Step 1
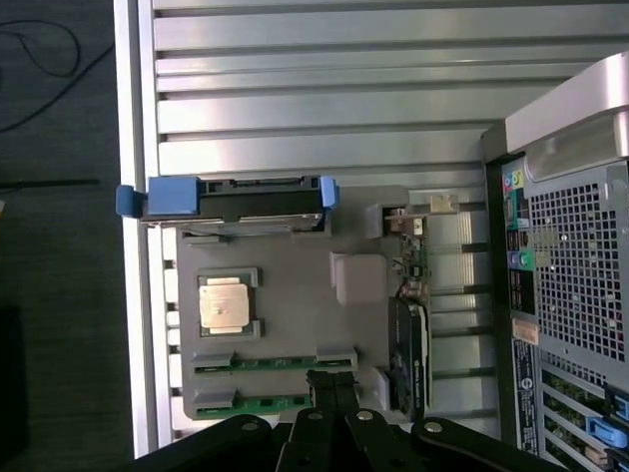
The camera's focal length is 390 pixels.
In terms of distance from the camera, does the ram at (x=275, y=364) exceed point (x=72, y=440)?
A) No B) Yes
A
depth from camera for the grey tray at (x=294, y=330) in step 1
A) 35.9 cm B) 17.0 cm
A
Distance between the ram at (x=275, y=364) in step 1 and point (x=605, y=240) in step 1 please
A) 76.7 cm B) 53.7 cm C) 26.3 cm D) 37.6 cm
C
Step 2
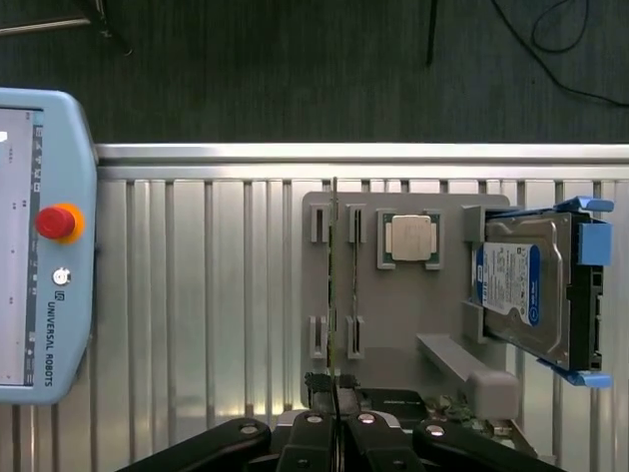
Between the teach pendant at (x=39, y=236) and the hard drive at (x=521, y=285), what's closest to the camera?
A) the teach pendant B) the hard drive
B
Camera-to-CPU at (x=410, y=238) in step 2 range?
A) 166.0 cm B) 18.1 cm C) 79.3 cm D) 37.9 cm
D
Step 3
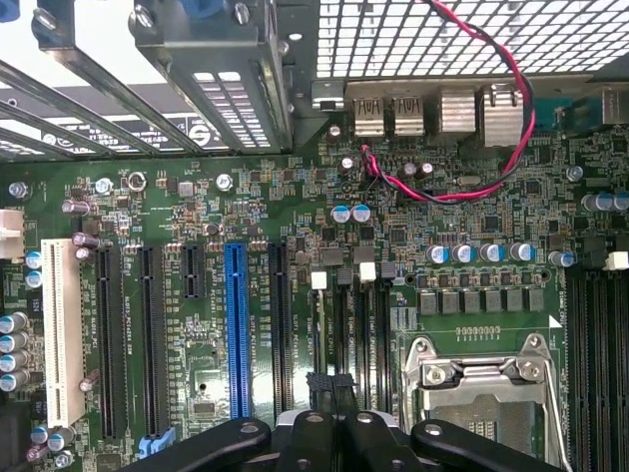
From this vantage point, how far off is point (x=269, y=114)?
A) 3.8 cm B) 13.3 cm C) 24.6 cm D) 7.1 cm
B
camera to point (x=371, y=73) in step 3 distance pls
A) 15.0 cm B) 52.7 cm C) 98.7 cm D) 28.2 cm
A
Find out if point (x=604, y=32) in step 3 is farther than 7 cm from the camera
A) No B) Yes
B
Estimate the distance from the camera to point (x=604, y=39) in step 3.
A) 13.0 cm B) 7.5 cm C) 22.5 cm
A
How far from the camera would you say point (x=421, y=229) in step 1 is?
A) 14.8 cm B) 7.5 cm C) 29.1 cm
C
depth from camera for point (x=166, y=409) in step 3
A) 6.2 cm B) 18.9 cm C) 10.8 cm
B
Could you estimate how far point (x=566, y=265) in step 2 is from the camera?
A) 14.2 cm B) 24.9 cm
B
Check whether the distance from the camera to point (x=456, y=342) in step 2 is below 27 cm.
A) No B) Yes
A
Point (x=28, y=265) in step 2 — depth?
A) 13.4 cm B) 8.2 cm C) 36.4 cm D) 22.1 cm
C
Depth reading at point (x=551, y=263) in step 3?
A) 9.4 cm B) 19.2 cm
B
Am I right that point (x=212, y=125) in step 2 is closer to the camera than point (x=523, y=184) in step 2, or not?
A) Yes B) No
B
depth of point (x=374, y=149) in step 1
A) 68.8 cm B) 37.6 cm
B
